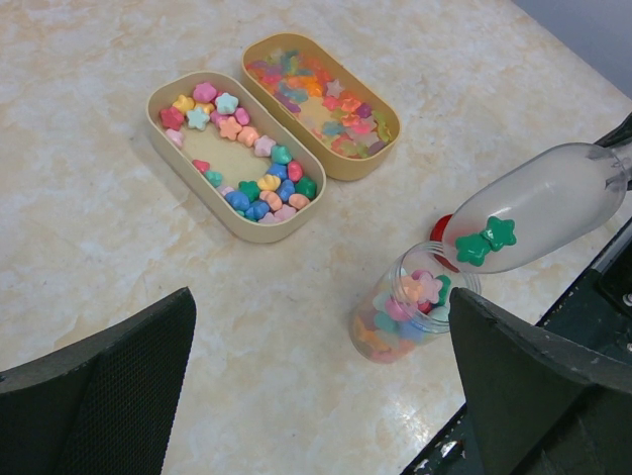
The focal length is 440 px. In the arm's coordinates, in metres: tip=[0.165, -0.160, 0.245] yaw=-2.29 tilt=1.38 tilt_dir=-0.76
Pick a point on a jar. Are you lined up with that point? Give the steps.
Jar: at (399, 320)
Where the gripper would land if lowered straight down: (265, 407)
Offset right in the image: about 0.086 m
Offset up in the image: about 0.049 m
Image right, in the arm's axes = (cos(yaw), sin(yaw)) = (cos(-2.29), sin(-2.29)) = (-0.659, -0.752)
Image up, in the arm's axes = (-sin(yaw), cos(yaw)) = (0.752, -0.659)
Move = offset right * image right + offset up * image up = 0.086 * (-0.659, -0.752) + 0.049 * (0.752, -0.659) = (-0.020, -0.097) m
Target = tip + move = (0.165, -0.160) + (-0.020, -0.097) = (0.145, -0.257) m
Length of the move = sqrt((-0.020)^2 + (-0.097)^2) = 0.099 m
Lined up (within 0.02 m)? 0.099 >= 0.02, so no
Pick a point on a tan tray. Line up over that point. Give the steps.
Tan tray: at (233, 159)
Where the gripper would land if lowered straight down: (265, 407)
Offset right in the image: about -0.049 m
Offset up in the image: about 0.238 m
Image right, in the arm's axes = (cos(yaw), sin(yaw)) = (cos(-2.29), sin(-2.29)) = (-0.659, -0.752)
Image up, in the arm's axes = (-sin(yaw), cos(yaw)) = (0.752, -0.659)
Move = offset right * image right + offset up * image up = -0.049 * (-0.659, -0.752) + 0.238 * (0.752, -0.659) = (0.211, -0.120) m
Target = tip + move = (0.165, -0.160) + (0.211, -0.120) = (0.376, -0.280) m
Length of the move = sqrt(0.211^2 + (-0.120)^2) = 0.243 m
Lined up to begin with (within 0.02 m)? 0.243 >= 0.02, so no
